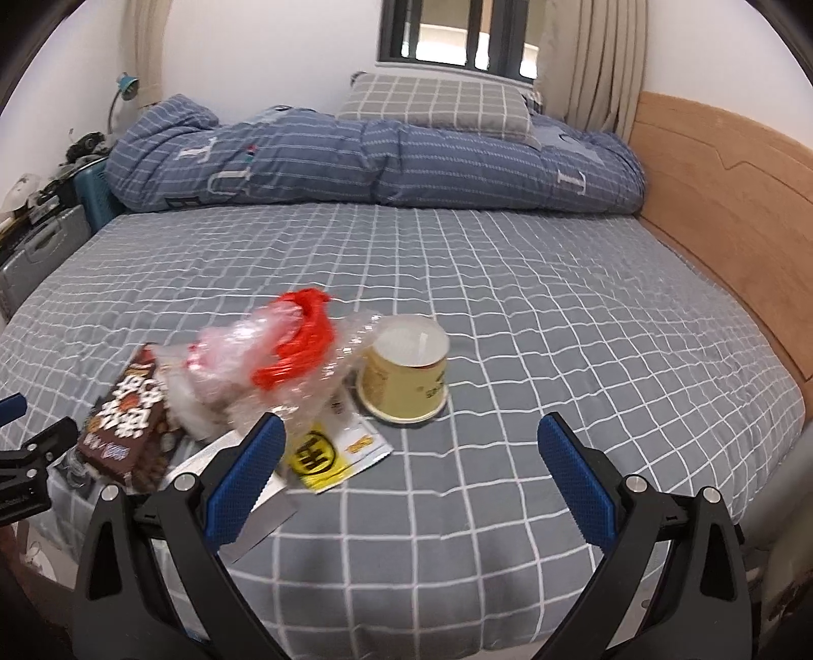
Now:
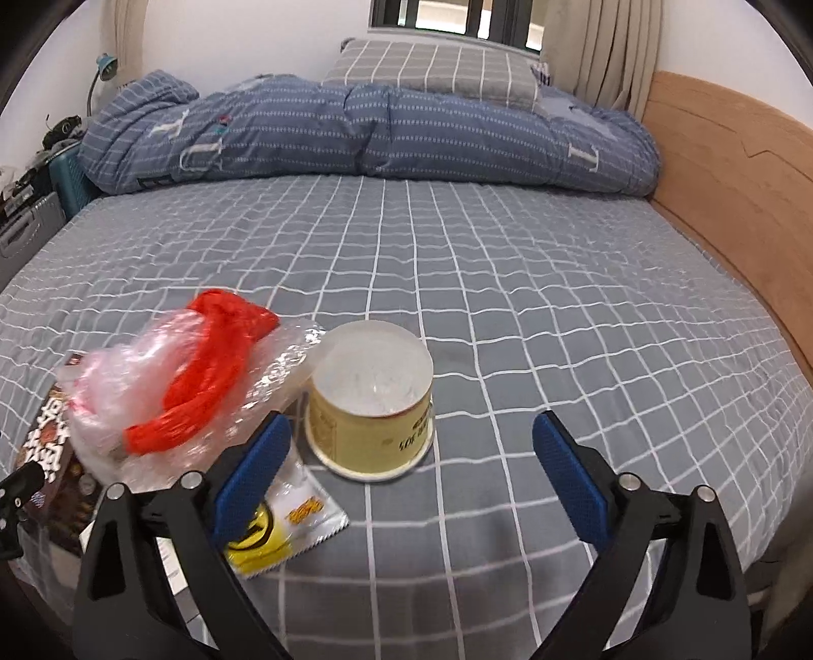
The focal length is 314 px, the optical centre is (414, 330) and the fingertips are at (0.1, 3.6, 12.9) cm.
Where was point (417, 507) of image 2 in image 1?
[438, 444]
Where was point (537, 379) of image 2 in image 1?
[523, 362]
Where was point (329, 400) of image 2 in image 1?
[385, 358]
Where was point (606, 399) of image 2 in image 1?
[579, 377]
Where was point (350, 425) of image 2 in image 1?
[398, 374]
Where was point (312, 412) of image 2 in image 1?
[367, 374]
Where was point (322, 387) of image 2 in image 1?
[381, 350]
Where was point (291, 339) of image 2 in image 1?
[362, 320]
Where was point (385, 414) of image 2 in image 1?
[420, 365]
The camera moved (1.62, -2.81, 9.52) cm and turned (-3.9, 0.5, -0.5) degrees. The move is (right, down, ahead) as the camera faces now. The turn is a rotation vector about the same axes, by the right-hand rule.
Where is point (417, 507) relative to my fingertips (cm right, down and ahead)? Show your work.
In image 1: (438, 444)
Lens distortion: too large to triangulate
Estimated depth ≈ 16.7 cm
Right of the camera ≈ 0.2 cm
Down from the camera ≈ 10.7 cm
From the fingertips = (right, down, depth) - fingertips = (0.2, 10.7, 16.7) - (0.1, 3.6, 12.9) = (0.1, 7.1, 3.8) cm
Is that point where the fingertips would close? no
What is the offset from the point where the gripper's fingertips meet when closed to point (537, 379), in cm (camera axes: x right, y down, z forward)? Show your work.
In image 1: (523, 362)
Lens distortion: small
Without the rotation = (523, 362) rotated by (3.9, -0.5, 0.5) degrees = (519, 341)
Parallax in y = 341 - 379 = -38 px
Pixels from centre = 341 - 330 = 11 px
Depth = (focal length · move down - pixels from centre · move ahead) / parallax = (314 · (-2.81) - 11 · 9.52) / (-38) = (-882.34 - 104.72) / (-38) = -987.06 / (-38) = 26.0 cm
Right of the camera ≈ 10.9 cm
Down from the camera ≈ 4.3 cm
From the fingertips = (right, down, depth) - fingertips = (10.9, 4.3, 26.0) - (0.1, 3.6, 12.9) = (10.8, 0.7, 13.1) cm
Is that point where the fingertips would close? no
